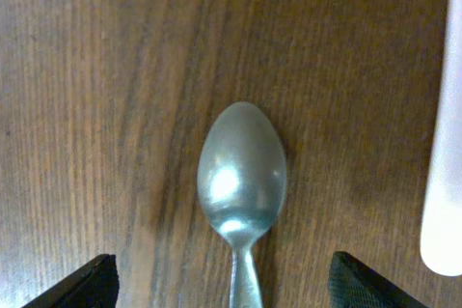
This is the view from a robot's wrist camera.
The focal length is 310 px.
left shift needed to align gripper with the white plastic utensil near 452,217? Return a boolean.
False
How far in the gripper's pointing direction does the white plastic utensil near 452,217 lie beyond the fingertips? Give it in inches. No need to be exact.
1
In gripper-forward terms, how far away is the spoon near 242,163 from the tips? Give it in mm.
18
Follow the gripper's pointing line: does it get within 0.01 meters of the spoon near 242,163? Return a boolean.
False
